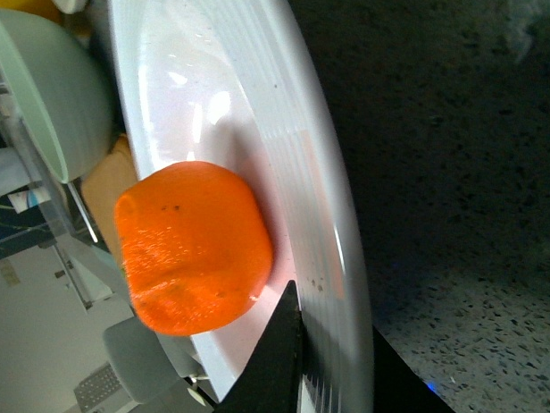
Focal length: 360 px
Comparing pixel [228, 223] with pixel [290, 94], the nearer to the camera is pixel [290, 94].
Of pixel [132, 84] and pixel [540, 236], the more remote from the camera is pixel [132, 84].
Pixel [153, 322] is at a depth of 5 inches.
Measured from the camera, the farther of pixel [145, 253] and pixel [280, 187] is pixel [145, 253].
